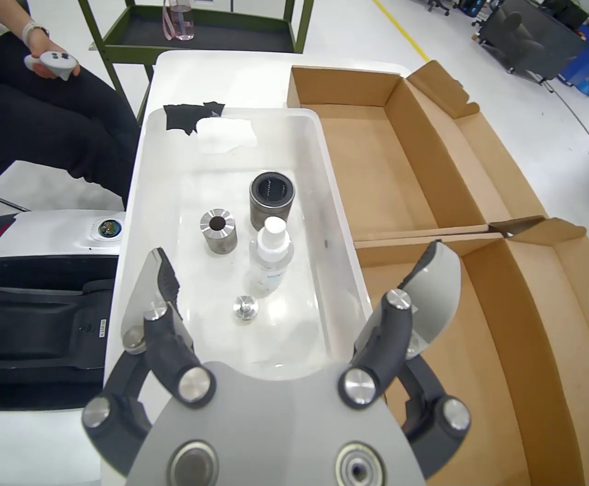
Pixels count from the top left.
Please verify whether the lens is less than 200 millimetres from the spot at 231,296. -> nope
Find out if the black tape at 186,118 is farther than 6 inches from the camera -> yep
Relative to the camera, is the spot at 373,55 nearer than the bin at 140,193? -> nope
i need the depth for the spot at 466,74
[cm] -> 186.5
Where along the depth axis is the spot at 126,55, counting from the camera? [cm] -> 64.2
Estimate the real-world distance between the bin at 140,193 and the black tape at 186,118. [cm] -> 10.8
